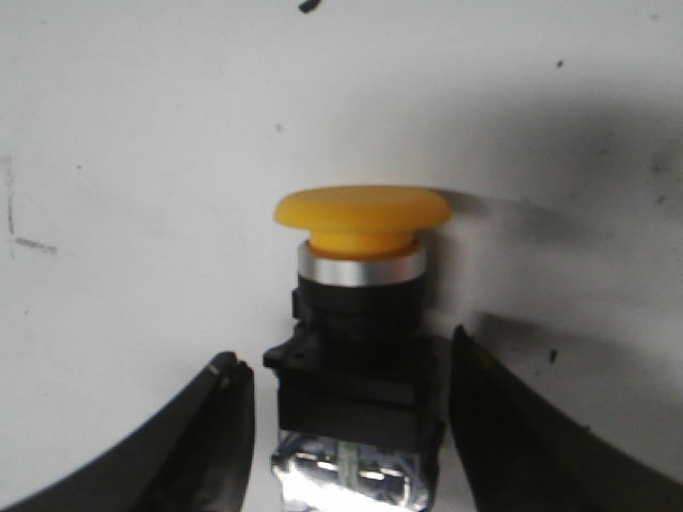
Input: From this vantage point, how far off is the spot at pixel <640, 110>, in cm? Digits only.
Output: 11.1
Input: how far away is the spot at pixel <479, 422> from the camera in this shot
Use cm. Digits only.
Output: 9.2
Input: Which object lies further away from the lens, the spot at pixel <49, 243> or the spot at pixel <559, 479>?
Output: spot at pixel <49, 243>
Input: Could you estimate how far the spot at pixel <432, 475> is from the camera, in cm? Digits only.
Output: 11.7
